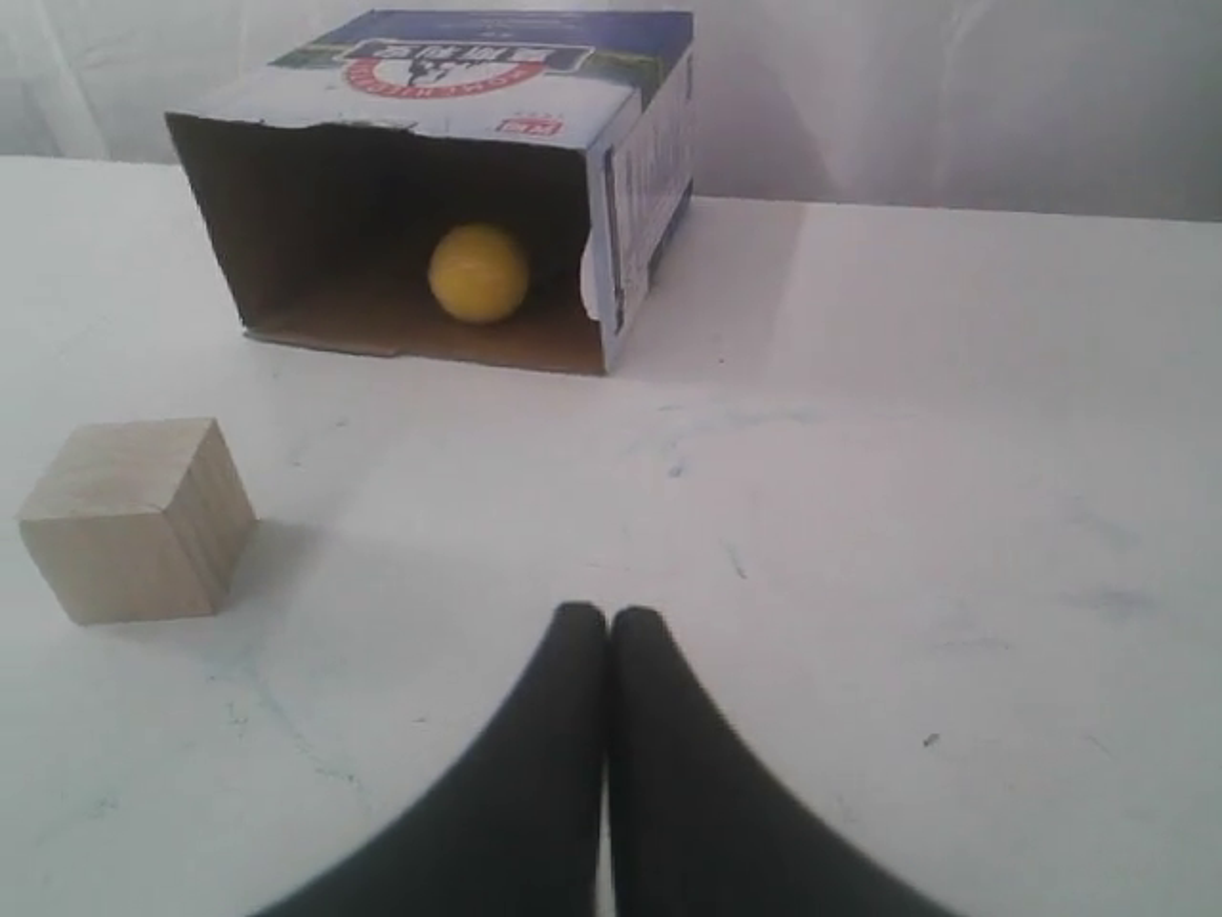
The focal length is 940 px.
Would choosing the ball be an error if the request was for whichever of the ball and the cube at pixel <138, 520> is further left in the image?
yes
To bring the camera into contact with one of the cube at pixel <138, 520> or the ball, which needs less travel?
the cube
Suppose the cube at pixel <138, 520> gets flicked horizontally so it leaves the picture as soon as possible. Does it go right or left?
left
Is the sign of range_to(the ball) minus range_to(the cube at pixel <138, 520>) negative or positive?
positive
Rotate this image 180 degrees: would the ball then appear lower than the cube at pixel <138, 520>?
yes
